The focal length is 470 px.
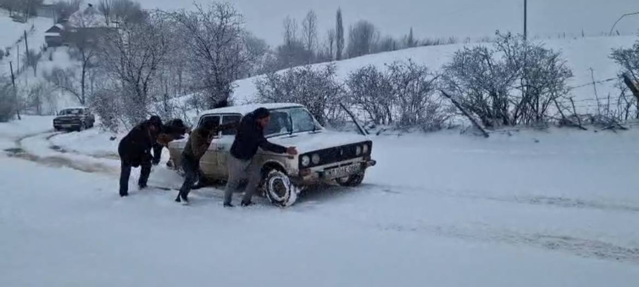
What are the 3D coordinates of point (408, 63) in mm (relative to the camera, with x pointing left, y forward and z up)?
(-2761, 14680, 2498)

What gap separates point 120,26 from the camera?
2247 cm

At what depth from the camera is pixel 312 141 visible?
729 centimetres

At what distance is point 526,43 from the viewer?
11.6 metres

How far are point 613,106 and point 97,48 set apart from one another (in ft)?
101

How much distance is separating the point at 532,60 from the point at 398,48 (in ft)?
140

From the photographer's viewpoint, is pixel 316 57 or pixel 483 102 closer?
pixel 483 102

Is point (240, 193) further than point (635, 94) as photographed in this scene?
No

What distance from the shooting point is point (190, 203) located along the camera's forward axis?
24.5 feet

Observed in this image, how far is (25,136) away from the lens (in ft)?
83.0

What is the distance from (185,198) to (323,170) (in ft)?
7.47

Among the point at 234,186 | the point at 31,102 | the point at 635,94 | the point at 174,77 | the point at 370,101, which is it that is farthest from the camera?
the point at 31,102

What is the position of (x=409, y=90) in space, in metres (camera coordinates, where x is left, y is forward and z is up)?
(-2.58, 13.57, 1.52)

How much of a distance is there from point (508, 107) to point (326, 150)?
21.2ft

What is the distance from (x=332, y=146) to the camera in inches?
285

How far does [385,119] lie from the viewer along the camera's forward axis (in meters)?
14.3

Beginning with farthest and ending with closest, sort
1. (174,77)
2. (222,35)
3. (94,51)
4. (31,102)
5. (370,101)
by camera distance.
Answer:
(31,102)
(94,51)
(174,77)
(222,35)
(370,101)

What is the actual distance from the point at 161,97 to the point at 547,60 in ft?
52.9

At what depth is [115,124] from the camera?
21219 millimetres

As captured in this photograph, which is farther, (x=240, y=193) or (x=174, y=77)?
(x=174, y=77)

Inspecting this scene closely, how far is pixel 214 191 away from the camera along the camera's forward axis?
842cm

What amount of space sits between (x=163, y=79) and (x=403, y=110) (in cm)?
1355

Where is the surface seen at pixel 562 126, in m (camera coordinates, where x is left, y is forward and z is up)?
(-5.47, 10.60, 0.38)
